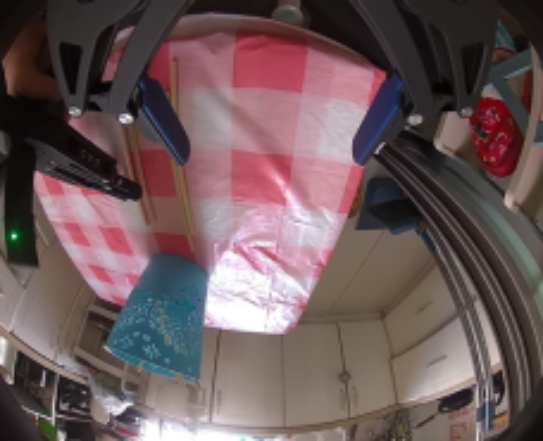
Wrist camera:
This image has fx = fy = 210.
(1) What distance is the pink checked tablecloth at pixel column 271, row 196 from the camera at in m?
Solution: About 0.209 meters
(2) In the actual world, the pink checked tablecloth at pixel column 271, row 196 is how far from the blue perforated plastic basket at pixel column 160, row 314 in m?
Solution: About 0.180 meters
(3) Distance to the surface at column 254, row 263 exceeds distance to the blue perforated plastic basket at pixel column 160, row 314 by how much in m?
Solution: About 0.084 meters
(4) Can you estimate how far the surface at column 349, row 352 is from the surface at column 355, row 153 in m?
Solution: About 1.339 meters
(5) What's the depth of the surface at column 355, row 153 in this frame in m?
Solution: About 0.108 meters
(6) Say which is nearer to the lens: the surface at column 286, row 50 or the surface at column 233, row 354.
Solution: The surface at column 286, row 50
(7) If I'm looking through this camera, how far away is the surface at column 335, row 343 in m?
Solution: About 1.096 meters
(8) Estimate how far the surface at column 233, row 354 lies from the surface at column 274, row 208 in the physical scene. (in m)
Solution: About 1.092 meters
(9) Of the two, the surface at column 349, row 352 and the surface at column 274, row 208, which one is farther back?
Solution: The surface at column 349, row 352
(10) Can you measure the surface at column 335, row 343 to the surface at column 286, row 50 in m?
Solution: About 1.377 meters
